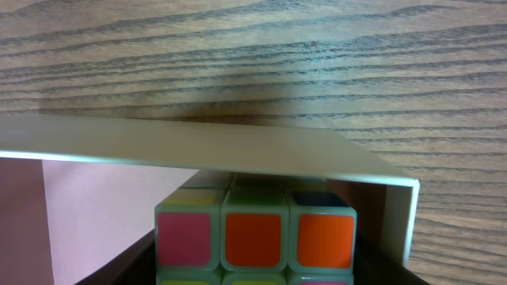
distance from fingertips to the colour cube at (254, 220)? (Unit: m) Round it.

0.03

